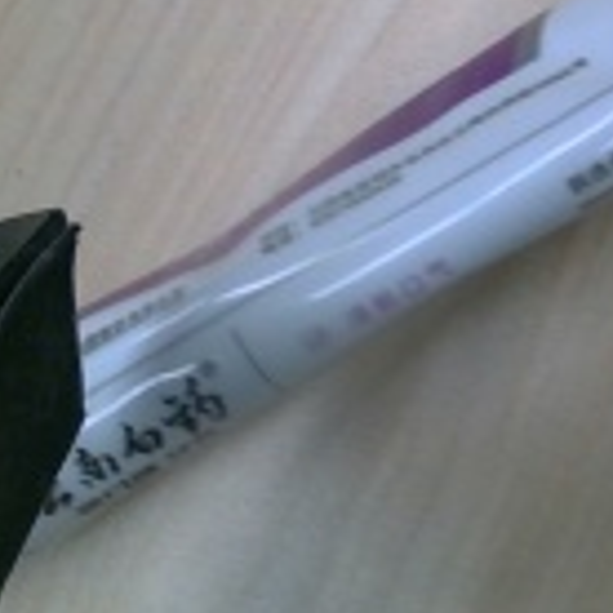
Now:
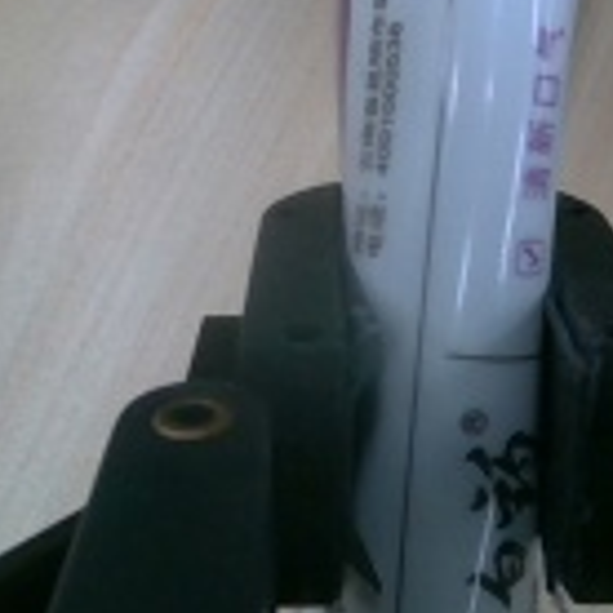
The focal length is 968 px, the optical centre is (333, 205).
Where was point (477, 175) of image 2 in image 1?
moved
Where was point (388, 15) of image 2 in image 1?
moved
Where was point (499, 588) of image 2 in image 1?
moved
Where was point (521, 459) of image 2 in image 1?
moved
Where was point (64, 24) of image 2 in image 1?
out of view
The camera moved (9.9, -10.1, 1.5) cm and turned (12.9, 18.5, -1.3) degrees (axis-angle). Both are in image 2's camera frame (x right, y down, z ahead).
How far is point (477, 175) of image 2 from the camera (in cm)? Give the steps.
Match in image 1: it moved, so can't triangulate
Depth: about 8.2 cm
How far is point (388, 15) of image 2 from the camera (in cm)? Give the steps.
Match in image 1: it moved, so can't triangulate
Depth: about 8.4 cm
